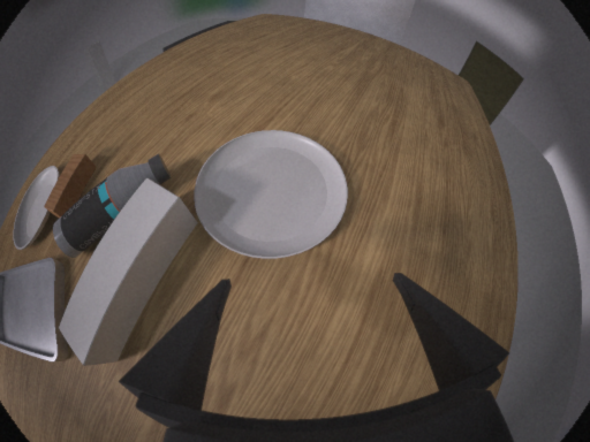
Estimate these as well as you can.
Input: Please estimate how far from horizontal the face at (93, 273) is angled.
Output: 0 deg
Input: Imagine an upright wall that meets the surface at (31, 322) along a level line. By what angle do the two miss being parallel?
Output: 90 deg
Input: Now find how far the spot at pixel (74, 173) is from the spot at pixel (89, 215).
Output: 11.9 cm
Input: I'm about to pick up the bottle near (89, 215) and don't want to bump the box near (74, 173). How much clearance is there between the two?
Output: 3.7 cm
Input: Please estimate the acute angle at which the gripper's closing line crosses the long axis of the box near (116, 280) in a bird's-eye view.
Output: 62 deg
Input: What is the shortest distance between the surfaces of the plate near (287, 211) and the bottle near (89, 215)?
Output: 3.0 cm
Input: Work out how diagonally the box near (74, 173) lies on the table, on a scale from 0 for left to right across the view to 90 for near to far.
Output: 81 deg
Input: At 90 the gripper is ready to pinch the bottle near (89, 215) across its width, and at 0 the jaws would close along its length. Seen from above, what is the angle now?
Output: 35 deg
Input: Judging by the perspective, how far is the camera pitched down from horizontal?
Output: 64 deg
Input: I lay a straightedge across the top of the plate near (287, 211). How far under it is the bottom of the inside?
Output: 1.1 cm
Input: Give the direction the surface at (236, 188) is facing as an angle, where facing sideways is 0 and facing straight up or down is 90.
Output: 90 deg
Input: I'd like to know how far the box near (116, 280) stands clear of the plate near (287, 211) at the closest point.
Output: 0.4 cm
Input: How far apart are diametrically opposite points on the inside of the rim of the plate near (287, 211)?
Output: 14.7 cm
